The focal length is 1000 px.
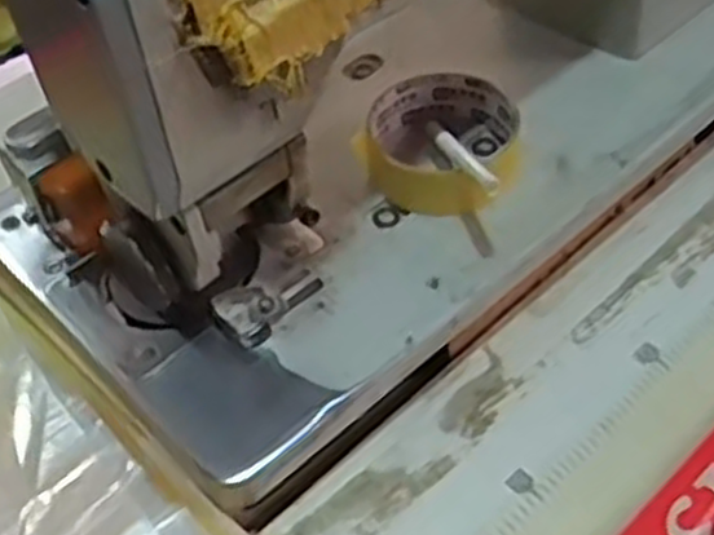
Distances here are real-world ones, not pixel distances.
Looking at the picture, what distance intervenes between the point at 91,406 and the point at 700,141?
0.396m

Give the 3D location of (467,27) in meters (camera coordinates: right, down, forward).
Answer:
(0.072, -0.157, 0.647)

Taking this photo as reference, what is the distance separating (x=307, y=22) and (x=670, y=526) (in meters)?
0.269

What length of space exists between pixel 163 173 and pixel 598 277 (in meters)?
0.267

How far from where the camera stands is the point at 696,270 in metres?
0.547

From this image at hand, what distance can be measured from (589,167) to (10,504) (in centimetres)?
32.9

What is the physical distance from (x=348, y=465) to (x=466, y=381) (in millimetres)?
75

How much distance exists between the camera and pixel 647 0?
564 millimetres

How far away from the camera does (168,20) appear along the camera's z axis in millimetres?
343

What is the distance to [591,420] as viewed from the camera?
0.493 metres

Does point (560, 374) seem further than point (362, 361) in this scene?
Yes

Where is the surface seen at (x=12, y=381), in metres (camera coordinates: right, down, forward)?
(-0.159, 0.053, 0.466)

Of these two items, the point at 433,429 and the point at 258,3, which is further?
the point at 433,429

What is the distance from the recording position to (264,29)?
1.182ft

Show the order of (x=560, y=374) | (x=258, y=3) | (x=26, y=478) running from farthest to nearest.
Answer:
(x=560, y=374)
(x=26, y=478)
(x=258, y=3)

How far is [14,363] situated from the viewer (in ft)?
1.537

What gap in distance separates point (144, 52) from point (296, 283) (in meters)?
0.168

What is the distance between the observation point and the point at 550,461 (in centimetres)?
47.6

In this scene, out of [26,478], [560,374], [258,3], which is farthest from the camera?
[560,374]

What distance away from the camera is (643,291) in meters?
0.540

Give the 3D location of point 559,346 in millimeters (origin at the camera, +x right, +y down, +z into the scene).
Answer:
(105, 41, 515)

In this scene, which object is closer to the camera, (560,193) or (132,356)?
(132,356)

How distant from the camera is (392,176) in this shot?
0.514 meters
